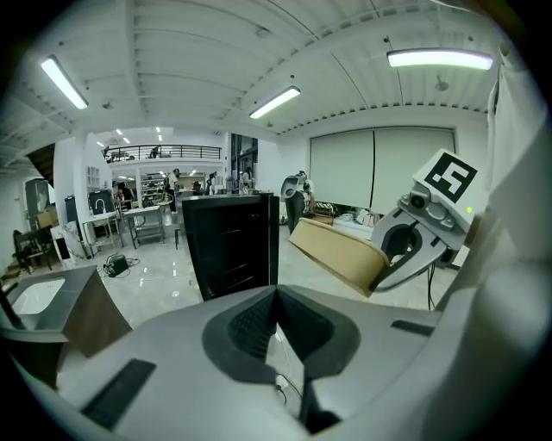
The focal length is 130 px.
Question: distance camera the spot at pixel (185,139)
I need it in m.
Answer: 4.389 m.

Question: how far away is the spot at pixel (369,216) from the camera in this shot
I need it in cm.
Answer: 252.7 cm.

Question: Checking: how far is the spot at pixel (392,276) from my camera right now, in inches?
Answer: 4.4 in.

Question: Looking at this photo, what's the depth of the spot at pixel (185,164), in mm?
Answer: 4706 mm.

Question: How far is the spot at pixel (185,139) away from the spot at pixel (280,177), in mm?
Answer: 4510 mm.

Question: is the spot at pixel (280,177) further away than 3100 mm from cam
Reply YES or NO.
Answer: YES.

